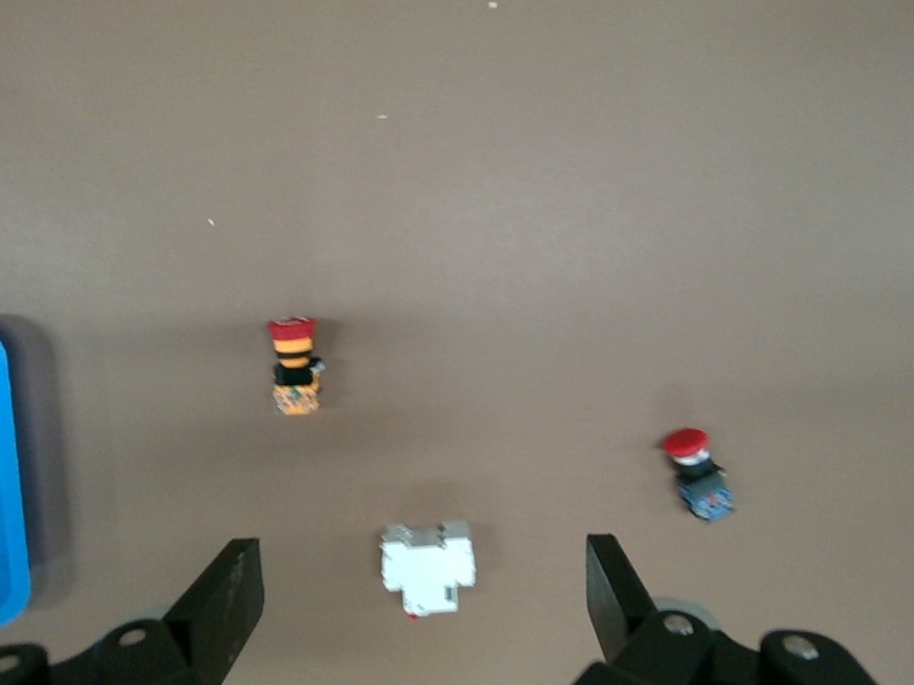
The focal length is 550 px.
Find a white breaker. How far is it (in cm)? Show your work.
Pixel: (426, 562)
Endpoints: (383, 572), (474, 566)
Apparent size = sqrt((474 - 383)^2 + (572 - 566)^2) = 91 px
Actual size: about 7.8 cm
Depth = focal length * actual size / apparent size = 550 * 7.8 / 91 = 47.1 cm
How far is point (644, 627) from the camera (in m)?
0.106
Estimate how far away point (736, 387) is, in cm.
49.8
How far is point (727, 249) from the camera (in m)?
0.479
